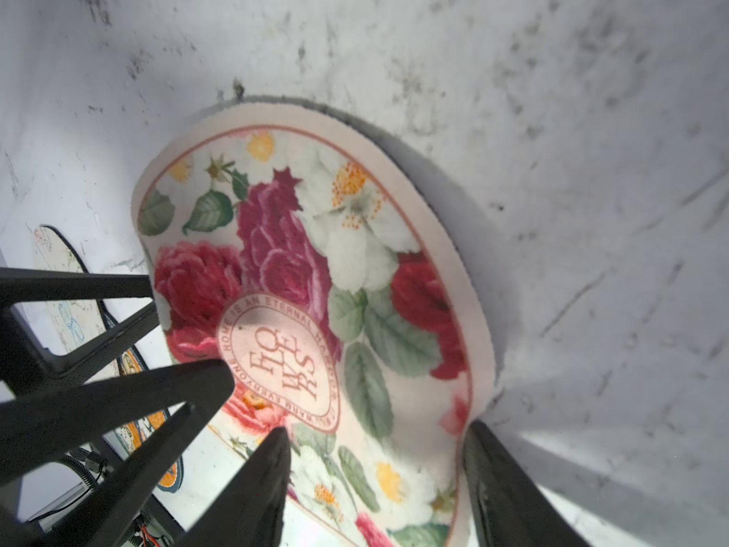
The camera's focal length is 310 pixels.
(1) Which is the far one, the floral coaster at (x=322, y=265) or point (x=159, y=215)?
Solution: Point (x=159, y=215)
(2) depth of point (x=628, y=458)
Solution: About 74 mm
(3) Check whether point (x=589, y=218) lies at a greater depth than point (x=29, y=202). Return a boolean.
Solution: False
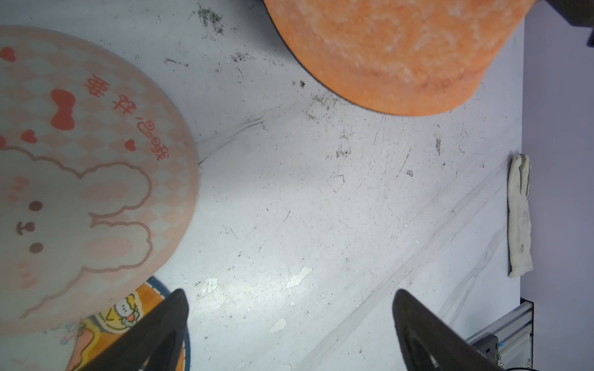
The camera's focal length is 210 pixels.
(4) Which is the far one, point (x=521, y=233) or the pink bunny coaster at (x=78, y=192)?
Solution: Point (x=521, y=233)
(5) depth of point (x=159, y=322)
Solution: About 73 mm
